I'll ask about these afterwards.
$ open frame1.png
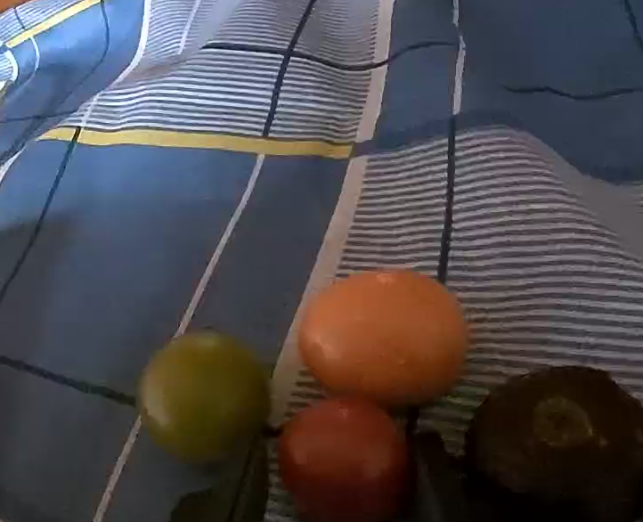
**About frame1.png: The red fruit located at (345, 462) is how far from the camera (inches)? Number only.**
4.1

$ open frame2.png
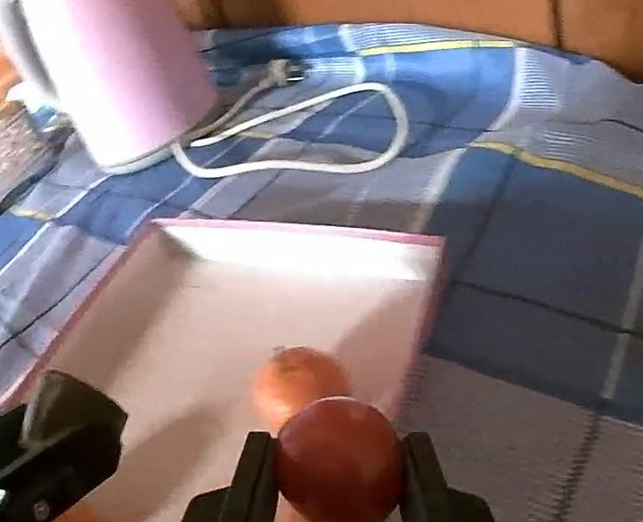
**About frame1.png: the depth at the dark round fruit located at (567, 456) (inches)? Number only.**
3.7

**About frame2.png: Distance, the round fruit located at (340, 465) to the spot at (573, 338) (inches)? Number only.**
7.0

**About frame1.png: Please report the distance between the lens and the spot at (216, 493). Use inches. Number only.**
3.6

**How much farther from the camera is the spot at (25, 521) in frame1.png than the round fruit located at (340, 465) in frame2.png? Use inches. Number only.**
1.1

